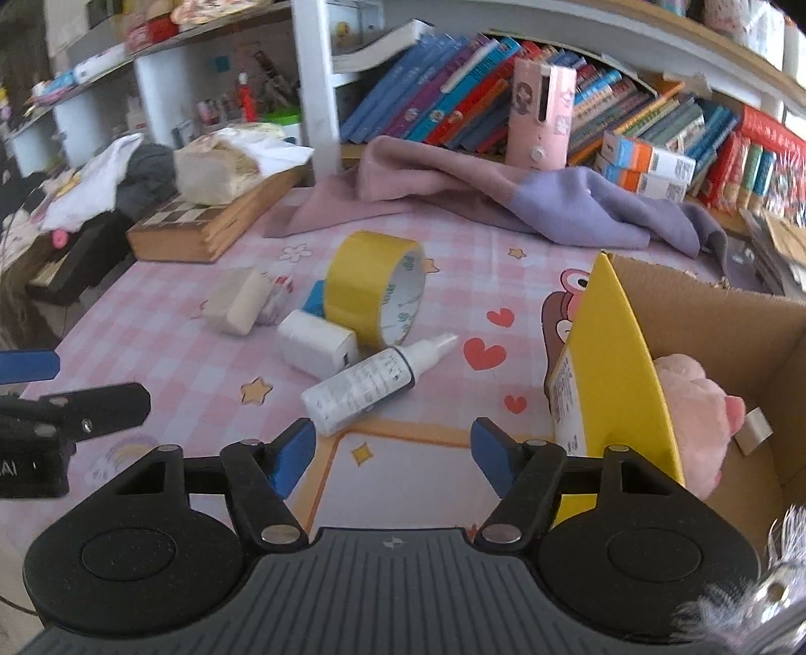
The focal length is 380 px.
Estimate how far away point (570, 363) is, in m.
0.217
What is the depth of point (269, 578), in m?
0.046
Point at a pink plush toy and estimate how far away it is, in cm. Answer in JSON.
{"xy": [700, 403], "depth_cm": 15.2}
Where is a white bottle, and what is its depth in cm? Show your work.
Location: (376, 384)
Endpoints: (371, 356), (394, 398)
Span in the image = sqrt((394 - 371)^2 + (398 - 356)^2) = 48 px
True span ≈ 3.2 cm
Distance from the camera = focal length * true span / span in the image = 380 * 3.2 / 48 = 25.3 cm
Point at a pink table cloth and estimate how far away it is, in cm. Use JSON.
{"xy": [166, 353], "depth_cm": 30.2}
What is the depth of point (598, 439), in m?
0.161
